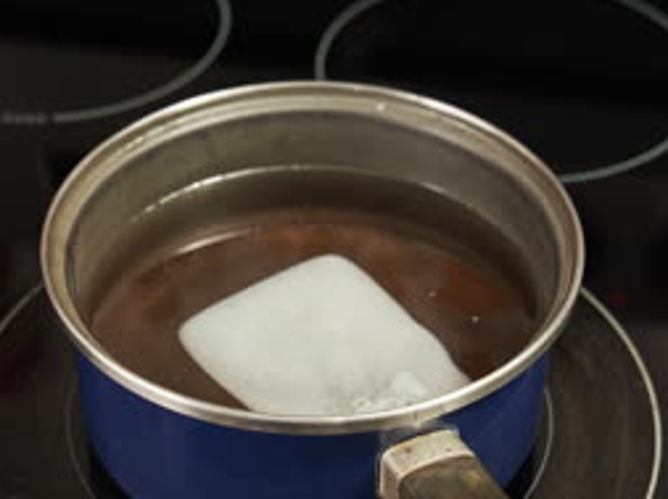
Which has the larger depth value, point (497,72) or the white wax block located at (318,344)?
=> That would be point (497,72).
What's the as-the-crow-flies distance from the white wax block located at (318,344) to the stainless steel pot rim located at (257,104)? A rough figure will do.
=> About 82 mm apart.
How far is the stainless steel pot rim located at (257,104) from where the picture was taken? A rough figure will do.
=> Roughly 741 mm.
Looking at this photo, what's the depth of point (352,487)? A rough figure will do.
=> It's roughly 657 mm from the lens.
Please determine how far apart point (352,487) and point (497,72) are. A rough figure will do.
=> Straight line: 253 mm.
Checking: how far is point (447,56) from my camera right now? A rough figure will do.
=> 869 mm, roughly.
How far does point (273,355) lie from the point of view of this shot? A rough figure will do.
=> About 711 mm.
